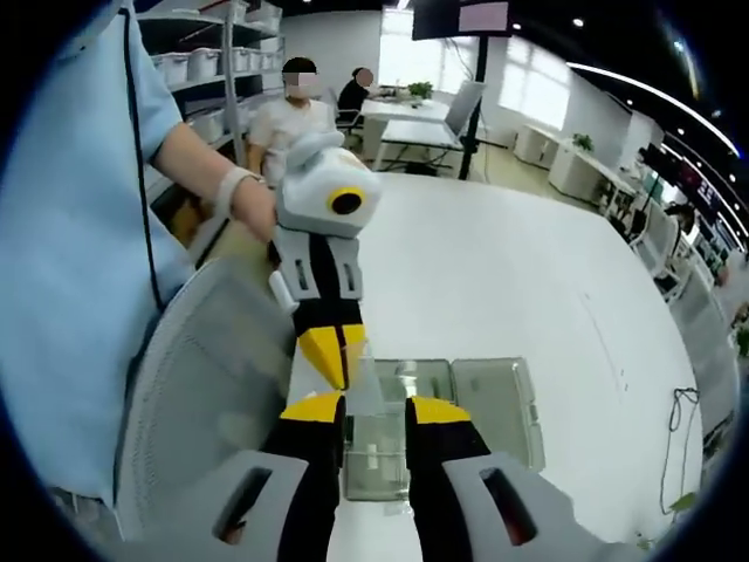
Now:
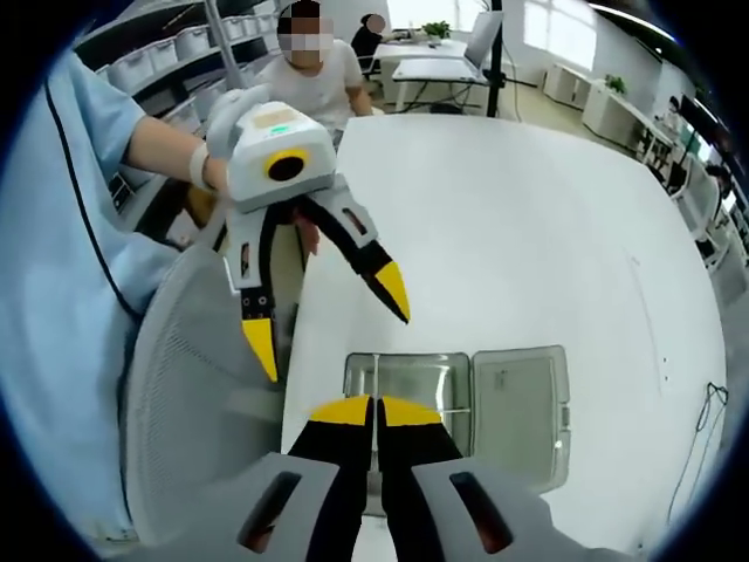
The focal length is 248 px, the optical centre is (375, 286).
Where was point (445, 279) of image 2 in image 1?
[423, 310]
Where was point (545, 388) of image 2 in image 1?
[513, 389]
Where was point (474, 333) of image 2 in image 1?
[449, 351]
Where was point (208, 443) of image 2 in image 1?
[203, 445]
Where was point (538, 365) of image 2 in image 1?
[504, 372]
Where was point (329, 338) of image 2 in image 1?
hidden
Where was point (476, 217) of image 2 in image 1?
[448, 263]
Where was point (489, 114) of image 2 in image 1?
[461, 176]
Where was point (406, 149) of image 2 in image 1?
[390, 205]
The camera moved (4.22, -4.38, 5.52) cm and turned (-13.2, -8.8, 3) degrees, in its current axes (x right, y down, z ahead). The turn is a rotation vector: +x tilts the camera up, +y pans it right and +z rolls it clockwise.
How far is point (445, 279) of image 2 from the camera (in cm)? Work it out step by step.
In image 1: (423, 310)
Lens distortion: small
With the camera's turn undone = (423, 310) rotated by (13.2, 8.8, -3) degrees = (464, 249)
Shift in y = 249 - 279 = -30 px
Pixels from centre = 249 - 286 = -37 px
Depth = (focal length * move down - pixels from centre * move ahead) / shift = (248 * (-4.38) - (-37) * 5.52) / (-30) = (-1086.24 - (-204.24)) / (-30) = -882 / (-30) = 29.4 cm
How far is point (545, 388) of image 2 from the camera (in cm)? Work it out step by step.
In image 1: (513, 389)
Lens distortion: too large to triangulate
Depth: about 19.6 cm
